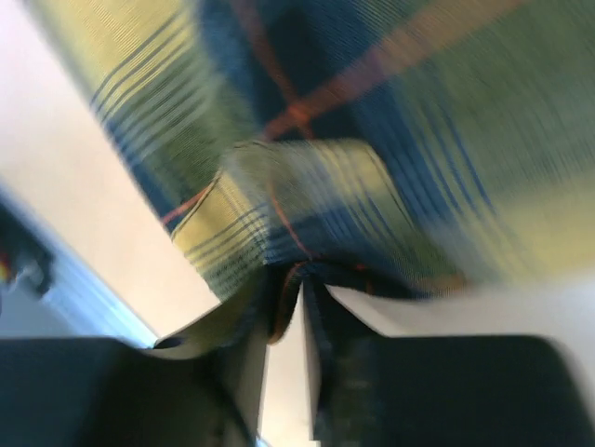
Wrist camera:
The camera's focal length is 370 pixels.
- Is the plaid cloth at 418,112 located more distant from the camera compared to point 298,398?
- No
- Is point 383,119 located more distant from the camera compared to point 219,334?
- Yes
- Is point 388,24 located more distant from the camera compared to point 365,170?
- No
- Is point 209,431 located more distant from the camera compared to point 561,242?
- No
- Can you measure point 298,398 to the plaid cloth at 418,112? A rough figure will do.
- I'd say 17 centimetres.
